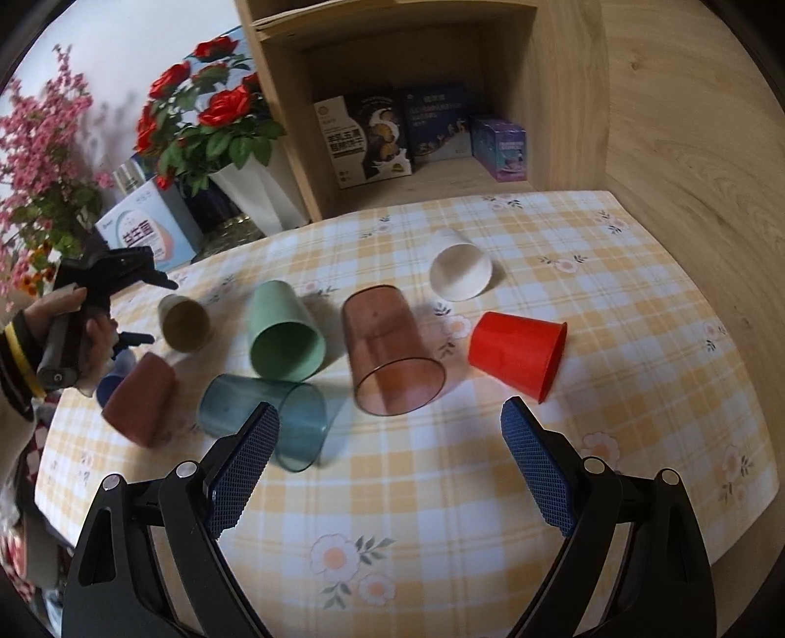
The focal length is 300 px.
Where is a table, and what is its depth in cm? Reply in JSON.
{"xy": [442, 491], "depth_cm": 19.2}
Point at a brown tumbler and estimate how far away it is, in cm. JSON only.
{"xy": [390, 351], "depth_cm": 20.4}
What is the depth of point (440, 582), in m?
0.146
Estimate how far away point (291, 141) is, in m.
0.378
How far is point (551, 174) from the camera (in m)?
0.423
